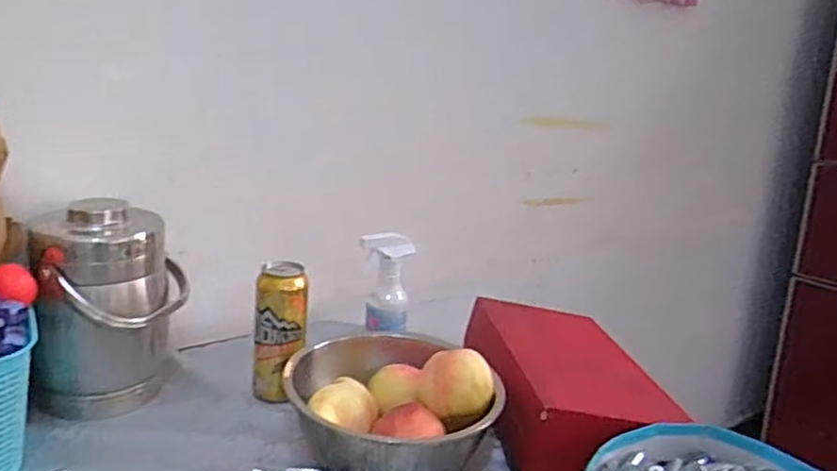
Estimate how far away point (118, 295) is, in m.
0.720
